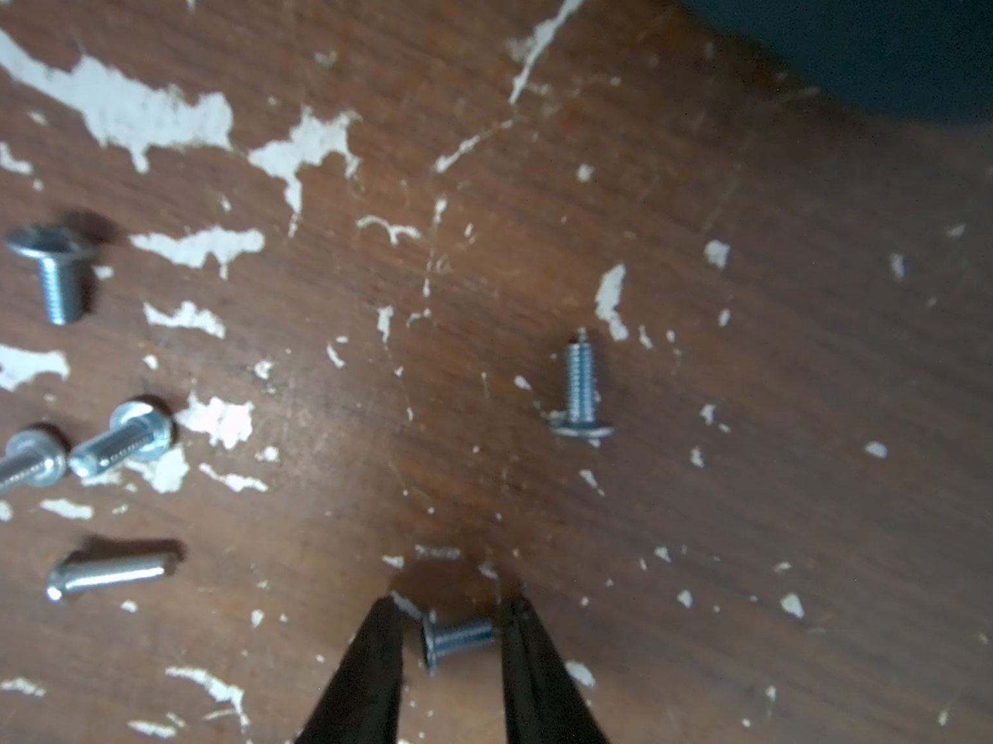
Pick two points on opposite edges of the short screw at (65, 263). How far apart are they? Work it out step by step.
True size ≈ 1.1 cm
Opposite edges: (39, 279), (95, 247)
Size in pixels = √((95 − 39)² + (279 − 247)²) = 64 px
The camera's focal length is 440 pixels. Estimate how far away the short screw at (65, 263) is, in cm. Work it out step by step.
Distance = focal length × true size / size in pixels = 440 × 1.1 / 64 = 7.6 cm
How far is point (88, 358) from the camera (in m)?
0.086
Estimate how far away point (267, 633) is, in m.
0.101
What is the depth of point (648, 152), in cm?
7.3
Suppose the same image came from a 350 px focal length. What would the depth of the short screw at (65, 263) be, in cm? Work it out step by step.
Distance = focal length × true size / size in pixels = 350 × 1.1 / 64 = 6.0 cm
